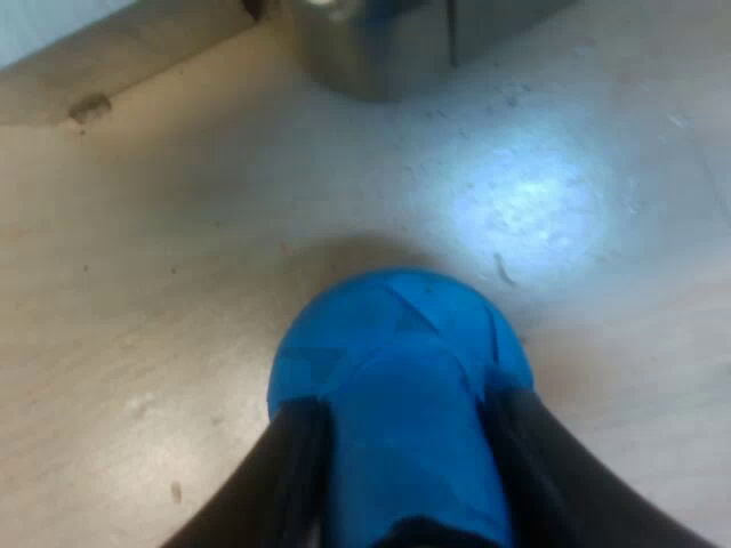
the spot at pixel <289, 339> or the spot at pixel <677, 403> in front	spot at pixel <289, 339>
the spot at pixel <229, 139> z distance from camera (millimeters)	151
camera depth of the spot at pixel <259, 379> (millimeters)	162
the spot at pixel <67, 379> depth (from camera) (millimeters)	161
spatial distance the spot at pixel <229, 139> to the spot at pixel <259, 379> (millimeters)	55
